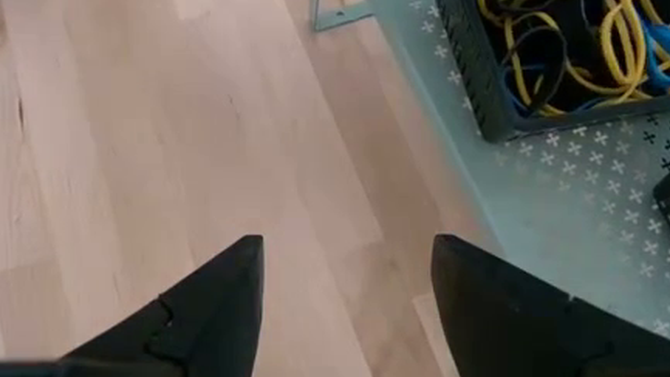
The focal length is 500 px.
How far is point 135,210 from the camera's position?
37.4 cm

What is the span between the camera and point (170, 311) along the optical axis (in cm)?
7.0

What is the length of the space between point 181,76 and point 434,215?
23.4 cm

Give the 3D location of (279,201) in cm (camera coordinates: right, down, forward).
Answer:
(-4.4, 1.0, 38.7)

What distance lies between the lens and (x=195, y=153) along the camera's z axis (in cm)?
39.2

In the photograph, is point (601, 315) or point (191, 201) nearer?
point (601, 315)

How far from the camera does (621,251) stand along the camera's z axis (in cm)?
23.8

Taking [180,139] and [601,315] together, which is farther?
[180,139]

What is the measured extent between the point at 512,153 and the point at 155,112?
0.919 feet

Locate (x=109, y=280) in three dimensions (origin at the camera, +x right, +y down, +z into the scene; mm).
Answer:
(-165, 67, 358)

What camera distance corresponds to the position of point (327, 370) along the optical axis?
0.355 meters

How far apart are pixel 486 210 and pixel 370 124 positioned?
19.0cm

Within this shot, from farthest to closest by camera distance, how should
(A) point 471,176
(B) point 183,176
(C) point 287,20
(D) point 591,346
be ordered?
(C) point 287,20 > (B) point 183,176 > (A) point 471,176 > (D) point 591,346

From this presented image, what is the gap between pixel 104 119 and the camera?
39.3 centimetres

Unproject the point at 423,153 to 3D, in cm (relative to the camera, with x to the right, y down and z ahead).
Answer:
(7.0, -2.8, 41.0)

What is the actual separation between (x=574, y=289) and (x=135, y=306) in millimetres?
282

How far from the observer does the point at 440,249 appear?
106mm

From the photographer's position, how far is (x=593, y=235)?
0.239 meters

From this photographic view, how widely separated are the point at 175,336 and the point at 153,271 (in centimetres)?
32.3

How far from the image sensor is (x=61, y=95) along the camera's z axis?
395 millimetres

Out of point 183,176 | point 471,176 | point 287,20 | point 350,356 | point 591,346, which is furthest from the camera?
point 287,20

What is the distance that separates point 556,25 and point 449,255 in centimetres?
19.2

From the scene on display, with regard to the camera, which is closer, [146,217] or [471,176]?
[471,176]
